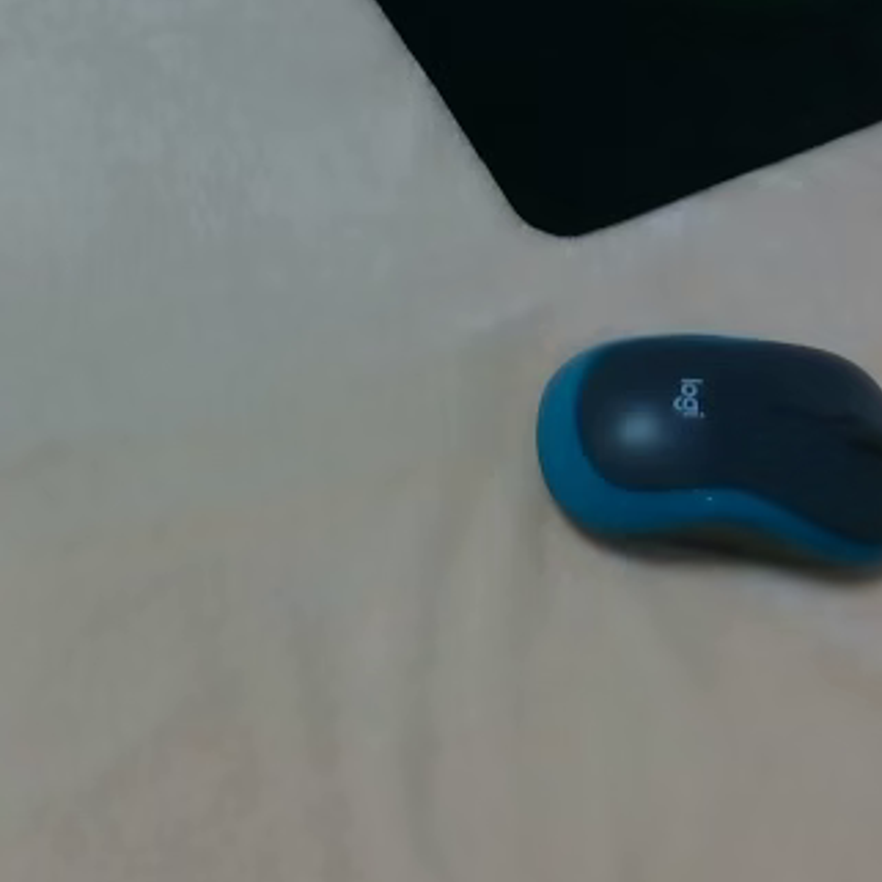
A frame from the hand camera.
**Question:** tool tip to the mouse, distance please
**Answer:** 312 millimeters

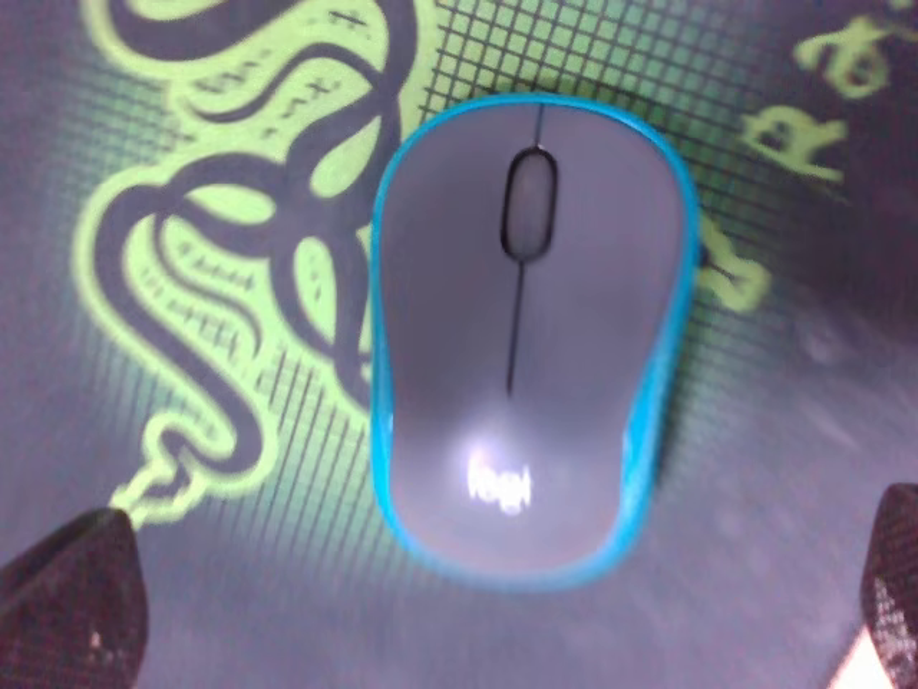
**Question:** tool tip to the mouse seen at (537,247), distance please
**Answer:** 54 millimeters

